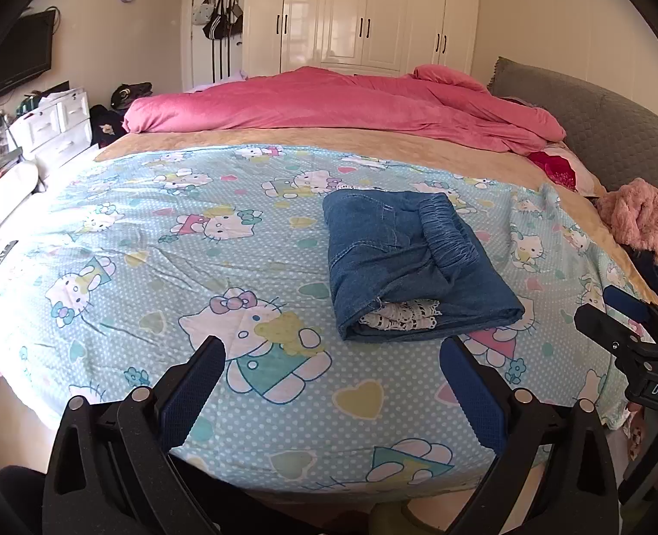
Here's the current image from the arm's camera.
> what depth is the spot at x=404, y=373 at
A rough figure will do. Use a full sentence.
The range from the camera to the spot at x=404, y=373 is 193 mm.
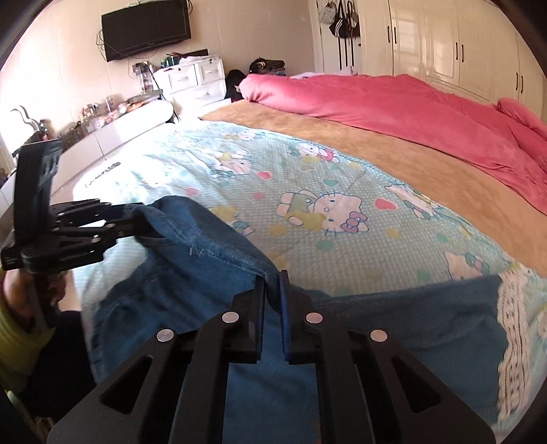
> what depth is the spot at x=134, y=153 at
A rough figure will do. Use a full sentence.
The range from the camera to the spot at x=134, y=153 is 588 mm.
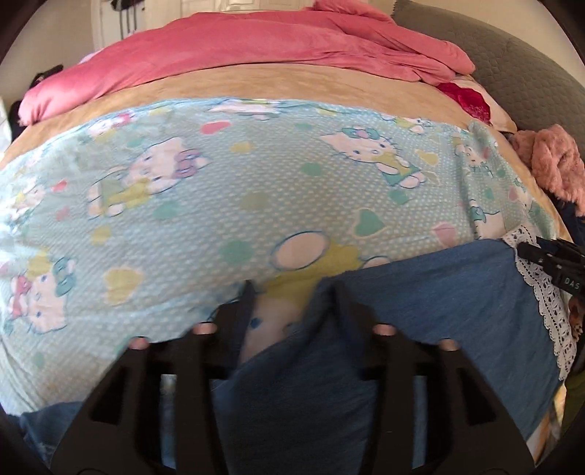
> what depth is the spot at x=327, y=410 at
A rough figure will do. Use a full sentence.
The range from the camera to the spot at x=327, y=410 is 80 mm.
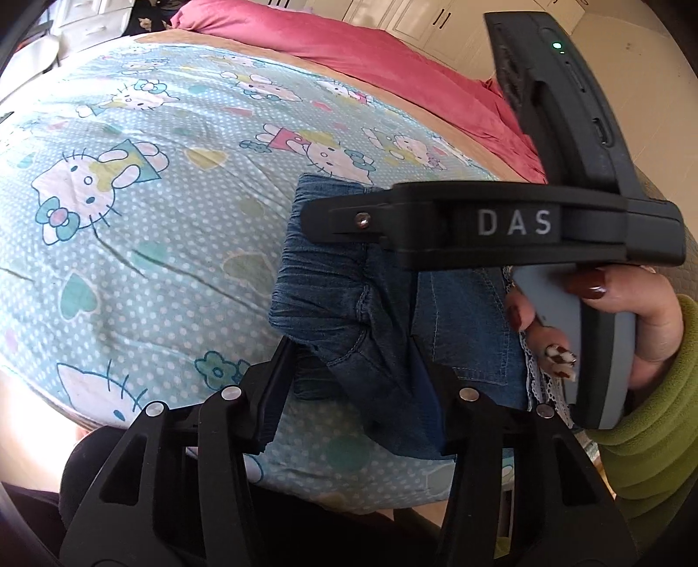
> what depth is the spot at x=510, y=115 at
A rough figure will do. Use a full sentence.
The range from the camera to the spot at x=510, y=115 is 851 mm.
